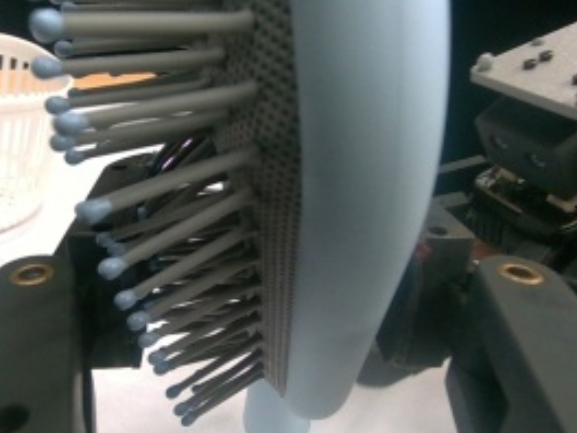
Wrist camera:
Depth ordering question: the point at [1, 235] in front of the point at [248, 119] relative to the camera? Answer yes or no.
No.
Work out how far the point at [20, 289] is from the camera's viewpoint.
Approx. 7.0 cm.
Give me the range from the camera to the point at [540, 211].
Approx. 20.7 cm.
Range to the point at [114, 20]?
Approx. 6.0 cm.
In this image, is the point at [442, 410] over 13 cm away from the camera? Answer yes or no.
Yes.
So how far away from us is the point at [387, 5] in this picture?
Approx. 5.2 cm.
